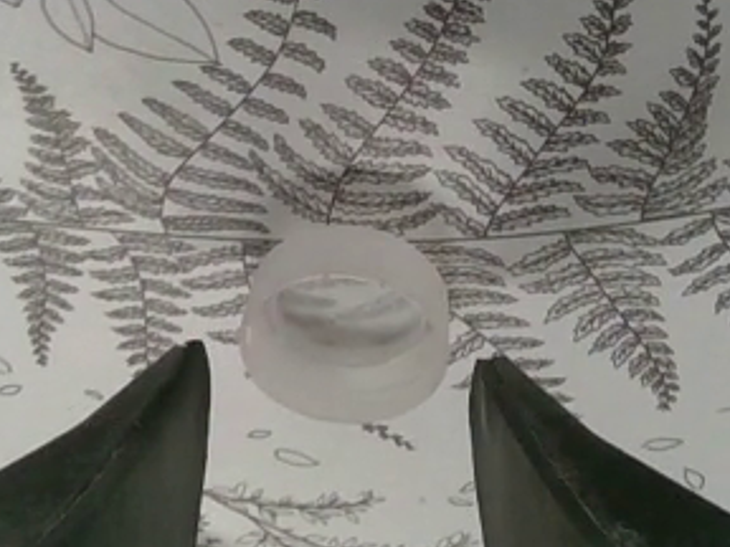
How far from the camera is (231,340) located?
0.561 feet

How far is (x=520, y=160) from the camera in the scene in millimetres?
143

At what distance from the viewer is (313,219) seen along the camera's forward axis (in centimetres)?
15.2

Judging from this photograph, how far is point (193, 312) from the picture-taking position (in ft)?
0.55

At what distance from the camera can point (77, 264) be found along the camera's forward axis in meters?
0.16

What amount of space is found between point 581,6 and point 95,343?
0.328 feet

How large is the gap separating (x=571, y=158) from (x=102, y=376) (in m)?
0.09

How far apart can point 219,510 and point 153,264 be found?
67 millimetres

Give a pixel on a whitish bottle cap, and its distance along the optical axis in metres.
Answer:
[345, 325], 0.159 metres

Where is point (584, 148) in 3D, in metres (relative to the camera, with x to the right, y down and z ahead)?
(0.031, -0.018, 0.141)

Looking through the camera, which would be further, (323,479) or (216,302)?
(323,479)

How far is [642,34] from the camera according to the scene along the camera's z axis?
0.13 metres

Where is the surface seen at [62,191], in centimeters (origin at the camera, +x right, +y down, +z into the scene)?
(-4.6, -1.3, 15.1)

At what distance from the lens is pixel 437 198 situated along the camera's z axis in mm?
148

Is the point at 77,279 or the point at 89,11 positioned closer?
the point at 89,11

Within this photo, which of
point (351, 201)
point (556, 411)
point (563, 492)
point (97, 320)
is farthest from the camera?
point (97, 320)

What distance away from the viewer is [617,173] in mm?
143

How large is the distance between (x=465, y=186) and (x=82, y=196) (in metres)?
0.06
